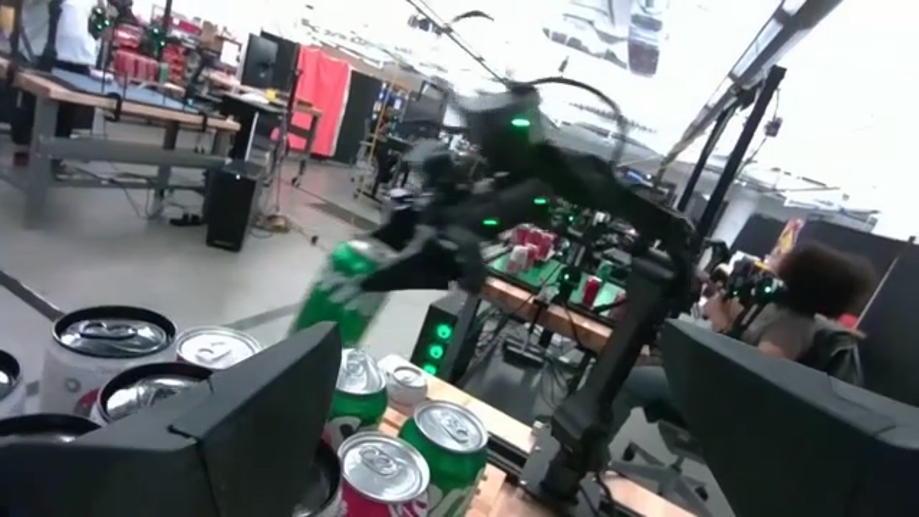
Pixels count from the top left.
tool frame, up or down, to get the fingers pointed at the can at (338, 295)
down

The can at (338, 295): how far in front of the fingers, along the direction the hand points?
26.3cm

